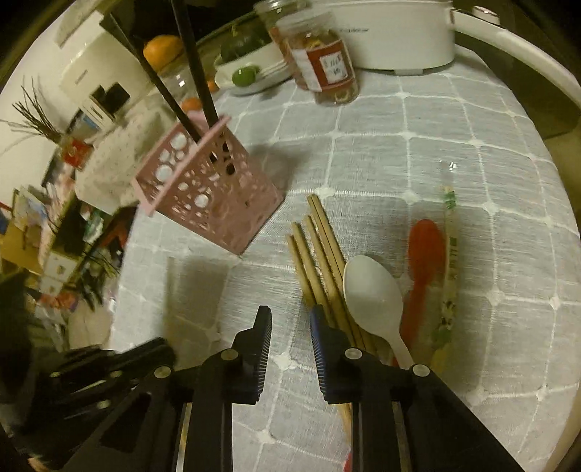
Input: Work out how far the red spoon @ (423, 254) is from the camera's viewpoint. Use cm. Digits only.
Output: 13.4
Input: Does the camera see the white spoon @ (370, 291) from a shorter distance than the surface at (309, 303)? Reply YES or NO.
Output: YES.
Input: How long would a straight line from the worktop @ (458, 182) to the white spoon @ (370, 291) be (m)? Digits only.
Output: 0.118
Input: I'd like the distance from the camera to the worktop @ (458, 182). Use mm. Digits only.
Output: 136
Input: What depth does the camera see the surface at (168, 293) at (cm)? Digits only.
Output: 22.0
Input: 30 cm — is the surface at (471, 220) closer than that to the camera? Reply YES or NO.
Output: YES.
